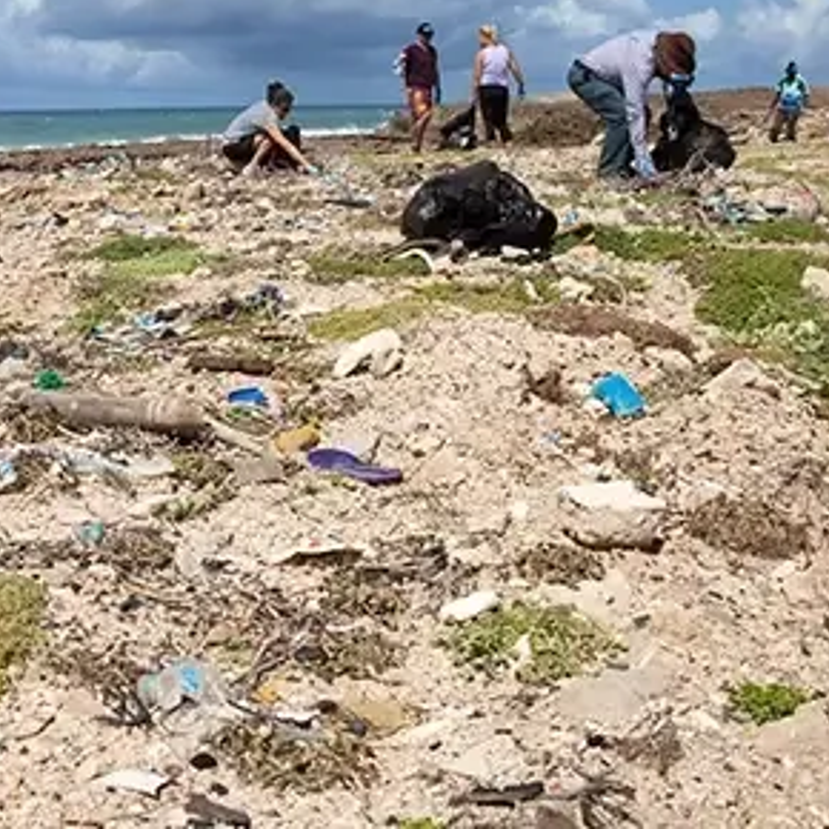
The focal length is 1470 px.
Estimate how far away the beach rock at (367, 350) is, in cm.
630.5
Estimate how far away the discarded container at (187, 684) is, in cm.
343.8
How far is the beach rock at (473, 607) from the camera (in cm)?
395.3
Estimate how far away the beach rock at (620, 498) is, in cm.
470.3
